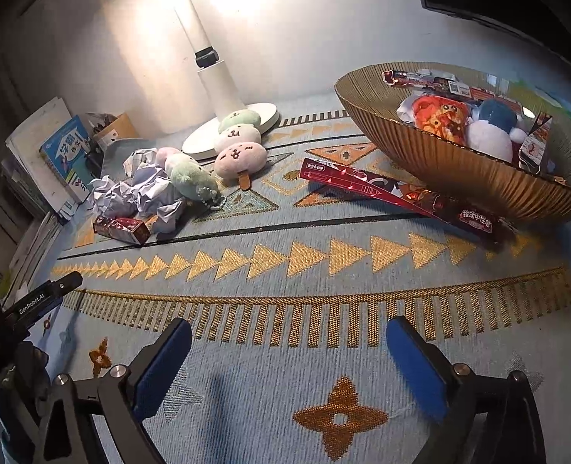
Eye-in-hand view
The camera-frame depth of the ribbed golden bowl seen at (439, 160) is 3.7 inches.
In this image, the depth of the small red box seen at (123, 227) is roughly 8.7 inches.
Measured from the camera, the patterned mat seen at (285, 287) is 5.6 inches away.
